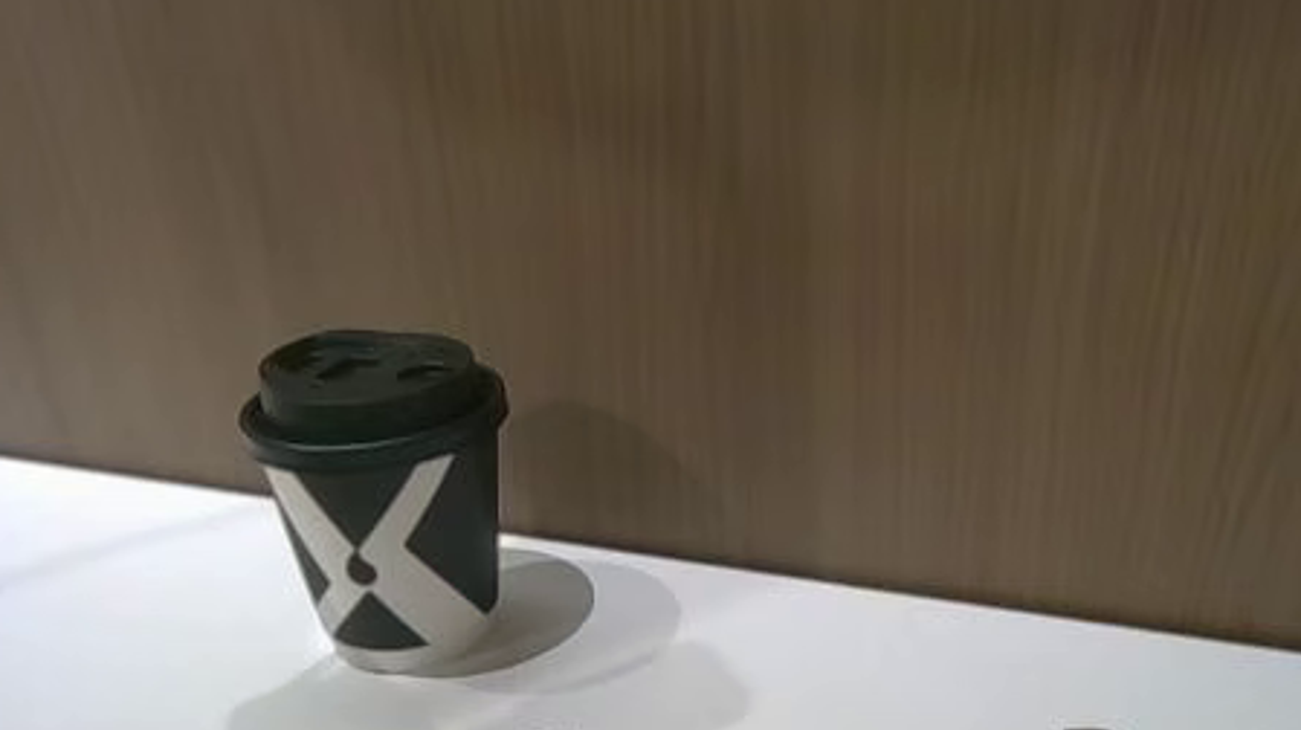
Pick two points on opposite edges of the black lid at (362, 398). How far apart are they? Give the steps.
Real span ≈ 8.0 cm
Edges: (256, 398), (502, 398)
Apparent span = 502 - 256 = 246 px
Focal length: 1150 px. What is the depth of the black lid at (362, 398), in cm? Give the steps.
Depth = focal length * real span / apparent span = 1150 * 8.0 / 246 = 37.4 cm
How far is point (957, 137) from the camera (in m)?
0.376
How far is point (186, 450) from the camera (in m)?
0.559
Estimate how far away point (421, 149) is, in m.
0.444
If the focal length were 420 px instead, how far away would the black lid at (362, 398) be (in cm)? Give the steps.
Depth = focal length * real span / apparent span = 420 * 8.0 / 246 = 13.7 cm
